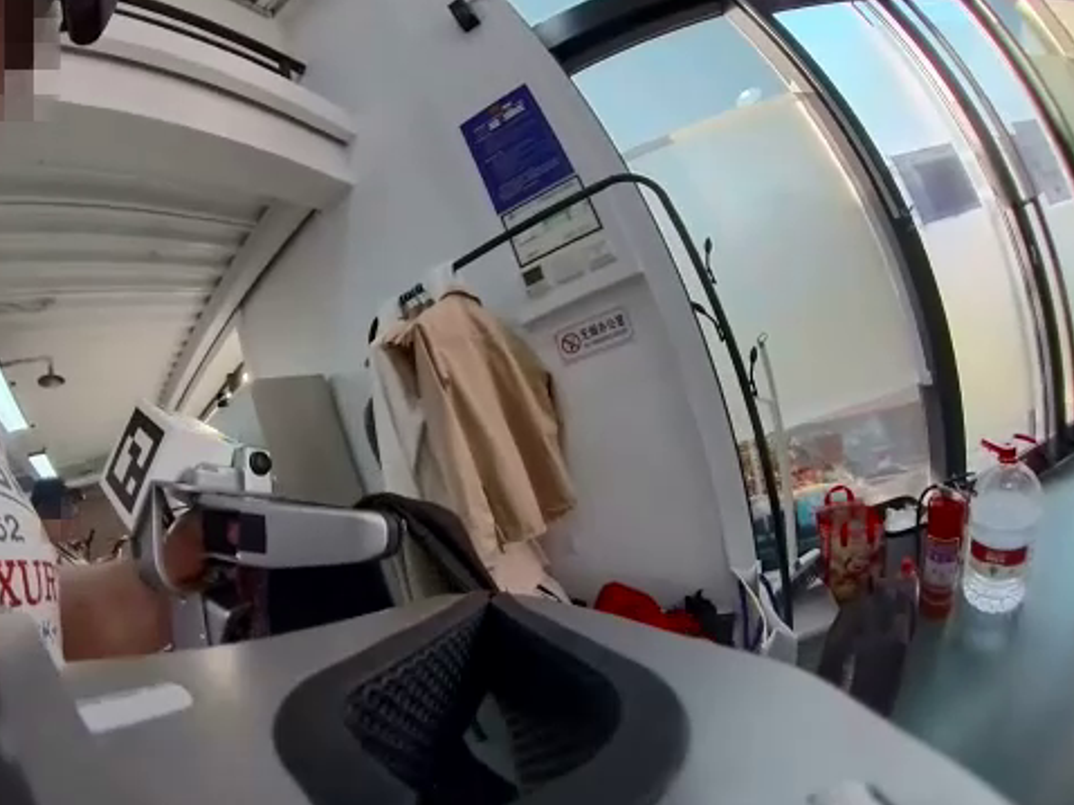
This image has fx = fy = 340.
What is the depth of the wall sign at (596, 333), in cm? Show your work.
True span ≈ 25.1 cm
Edges: (558, 348), (630, 321)
Span in the image = √((630 − 558)² + (348 − 321)²) = 77 px
Distance from the camera = focal length × true span / span in the image = 340 × 25.1 / 77 = 110.8 cm
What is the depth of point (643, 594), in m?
1.02
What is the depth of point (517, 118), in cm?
97.5
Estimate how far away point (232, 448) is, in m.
0.20
